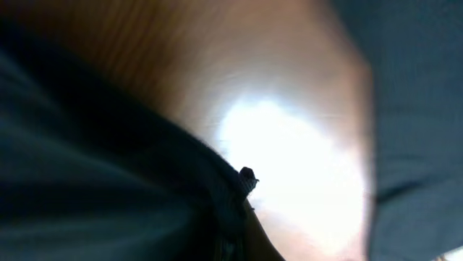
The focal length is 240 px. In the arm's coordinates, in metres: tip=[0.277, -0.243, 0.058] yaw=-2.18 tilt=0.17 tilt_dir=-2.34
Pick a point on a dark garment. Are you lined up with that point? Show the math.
Dark garment: pixel (406, 32)
Spot straight below the gripper: (211, 133)
Offset right in the image: about 0.128 m
Offset up in the image: about 0.063 m
Image right, in the arm's axes = (cos(yaw), sin(yaw)) = (cos(-2.18), sin(-2.18)) = (-0.572, -0.820)
Image up, in the arm's axes = (-sin(yaw), cos(yaw)) = (0.820, -0.572)
Move = offset right * image right + offset up * image up = 0.128 * (-0.572, -0.820) + 0.063 * (0.820, -0.572) = (-0.022, -0.141) m
Goal = tip + move = (0.277, -0.243) + (-0.022, -0.141) = (0.255, -0.384) m
Length of the move = sqrt((-0.022)^2 + (-0.141)^2) = 0.143 m
Lined up (within 0.02 m)? 0.143 >= 0.02, so no
